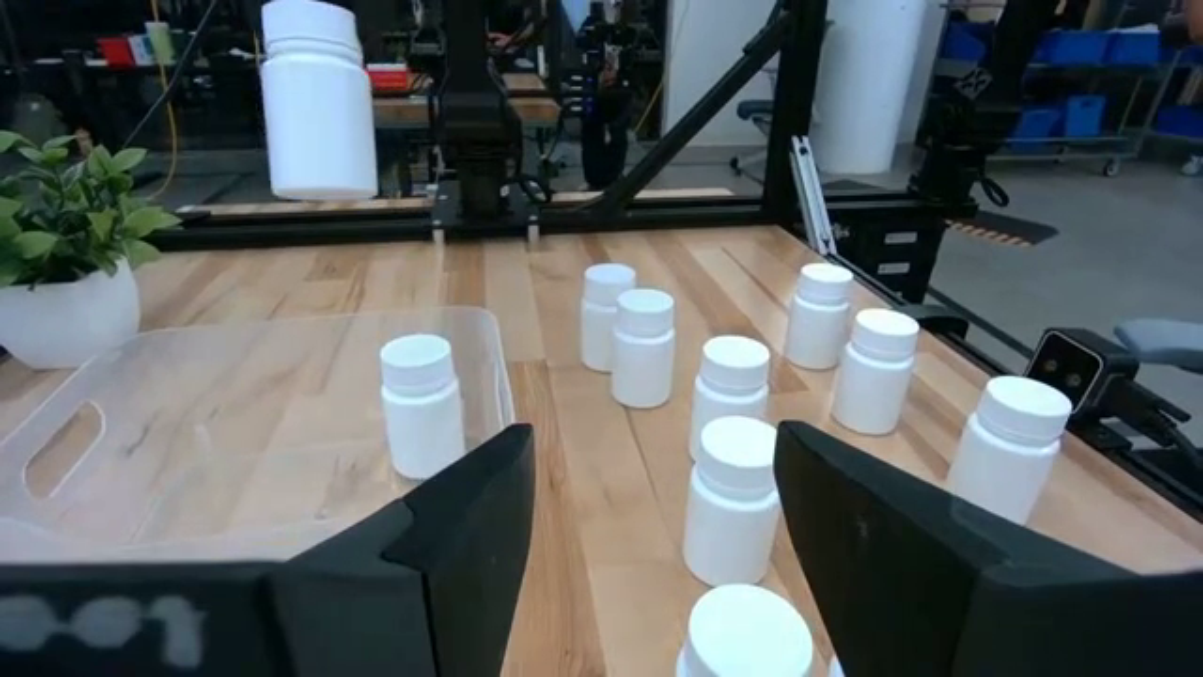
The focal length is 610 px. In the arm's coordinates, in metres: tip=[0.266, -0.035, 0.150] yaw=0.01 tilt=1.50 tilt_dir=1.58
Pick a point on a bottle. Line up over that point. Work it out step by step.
Bottle: pixel (878, 350)
Where the gripper would land: below the image
Offset right in the image ≈ 0.149 m
Offset up in the image ≈ 0.231 m
Image right, in the arm's axes = (cos(yaw), sin(yaw)) = (cos(0.01), sin(0.01)) = (1.000, 0.010)
Image up, in the arm's axes = (-sin(yaw), cos(yaw)) = (-0.010, 1.000)
Move = offset right × image right + offset up × image up = 0.149 × (1.000, 0.010) + 0.231 × (-0.010, 1.000) = (0.147, 0.232) m
Target = tip + move = (0.266, -0.035) + (0.147, 0.232) = (0.413, 0.197) m
Length of the move = √(0.147² + 0.232²) = 0.275 m
Lined up before the move (within 0.02 m)? 0.275 ≥ 0.02, so no
